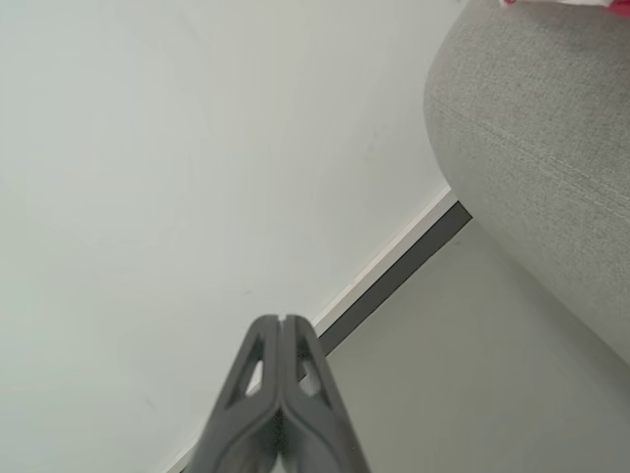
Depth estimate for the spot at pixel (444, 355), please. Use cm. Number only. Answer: 66.9
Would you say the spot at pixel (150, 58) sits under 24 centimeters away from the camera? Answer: No
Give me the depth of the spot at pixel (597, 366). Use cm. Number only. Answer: 51.3
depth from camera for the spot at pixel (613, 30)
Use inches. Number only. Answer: 9.7
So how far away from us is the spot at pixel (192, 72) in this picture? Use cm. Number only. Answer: 61.2
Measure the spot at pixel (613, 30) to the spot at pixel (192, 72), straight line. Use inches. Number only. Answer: 18.6
